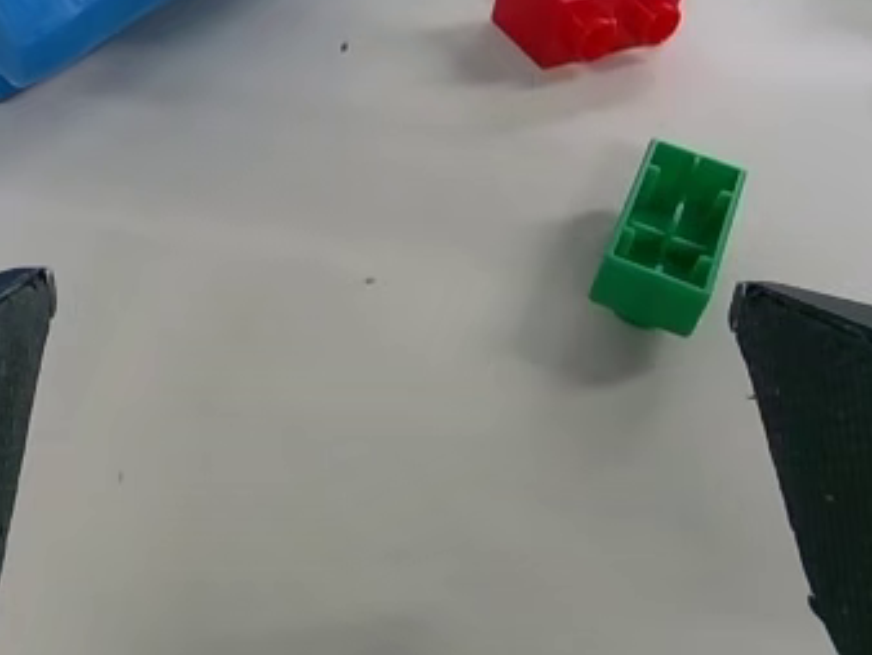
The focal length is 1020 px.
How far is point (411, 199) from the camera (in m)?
0.176
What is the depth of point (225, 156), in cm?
18.1
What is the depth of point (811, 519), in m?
0.088
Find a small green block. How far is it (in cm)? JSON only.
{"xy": [672, 230], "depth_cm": 15.8}
